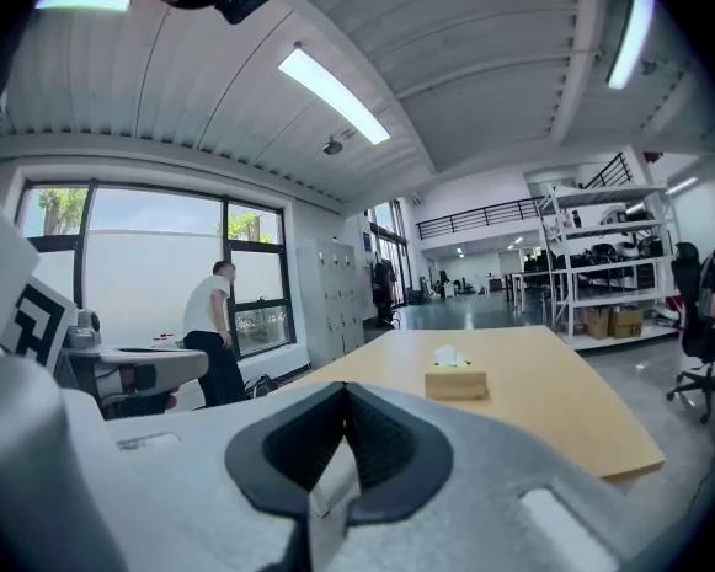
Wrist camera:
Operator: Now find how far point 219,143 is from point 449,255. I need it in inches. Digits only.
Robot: 203.4
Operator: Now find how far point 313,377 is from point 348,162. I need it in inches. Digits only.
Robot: 103.2
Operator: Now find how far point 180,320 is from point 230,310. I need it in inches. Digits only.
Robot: 23.5
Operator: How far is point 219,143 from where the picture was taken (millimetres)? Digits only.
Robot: 1402
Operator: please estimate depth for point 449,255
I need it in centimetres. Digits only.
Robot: 469.5
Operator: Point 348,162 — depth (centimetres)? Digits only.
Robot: 229.5
